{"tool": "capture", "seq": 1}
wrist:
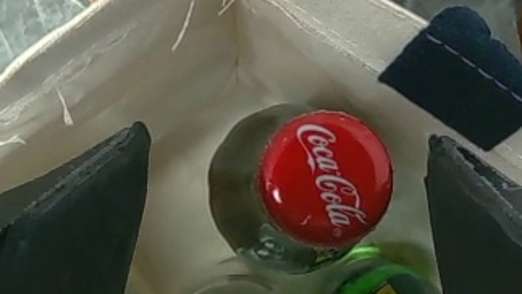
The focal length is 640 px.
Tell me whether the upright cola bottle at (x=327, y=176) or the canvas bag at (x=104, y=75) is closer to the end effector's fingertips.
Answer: upright cola bottle
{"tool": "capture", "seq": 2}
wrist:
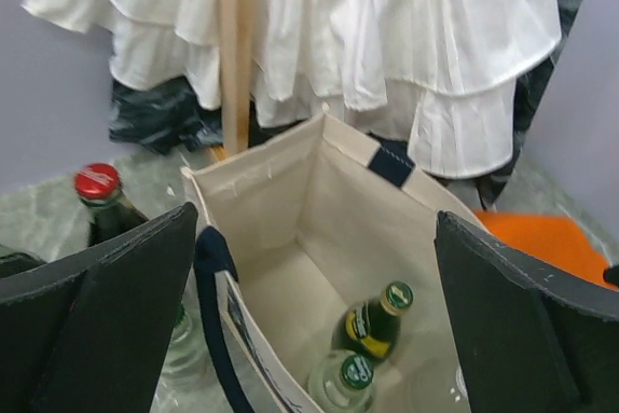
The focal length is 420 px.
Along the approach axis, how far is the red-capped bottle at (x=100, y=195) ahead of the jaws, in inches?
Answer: 3.1
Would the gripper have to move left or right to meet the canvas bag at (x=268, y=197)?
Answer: left
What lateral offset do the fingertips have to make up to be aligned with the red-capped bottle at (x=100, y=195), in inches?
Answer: left by 5.8
